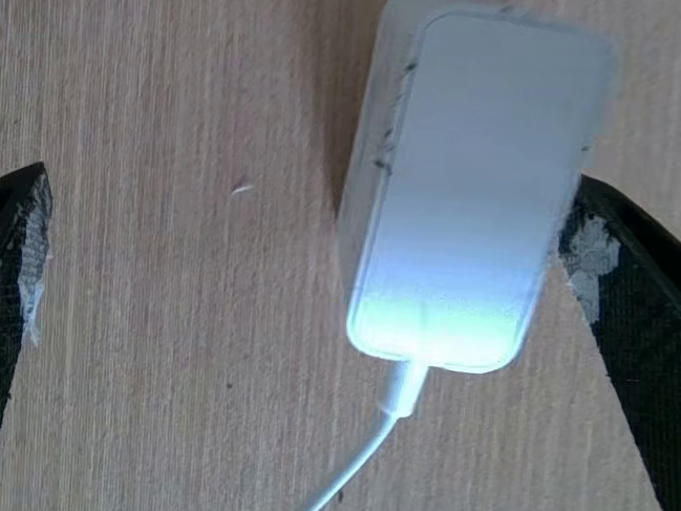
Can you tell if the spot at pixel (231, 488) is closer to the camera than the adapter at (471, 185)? No
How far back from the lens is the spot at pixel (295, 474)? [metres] 0.154 metres, roughly.
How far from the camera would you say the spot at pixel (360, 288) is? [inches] Maybe 4.2 inches.
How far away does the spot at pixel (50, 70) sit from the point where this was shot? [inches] The camera is 5.4 inches from the spot at pixel (50, 70).
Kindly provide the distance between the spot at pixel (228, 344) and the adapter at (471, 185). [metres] About 0.071 metres.
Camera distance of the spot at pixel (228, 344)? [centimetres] I'd estimate 14.9 centimetres.
